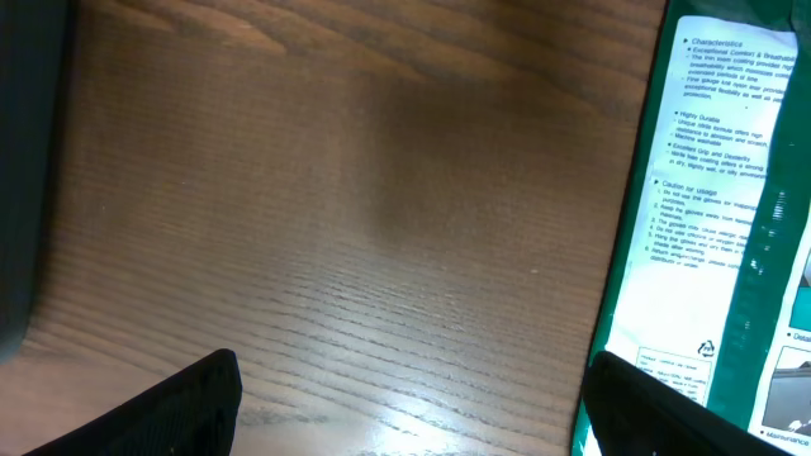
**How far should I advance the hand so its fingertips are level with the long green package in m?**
0.082 m

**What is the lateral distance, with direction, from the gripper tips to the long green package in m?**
Right by 0.139 m

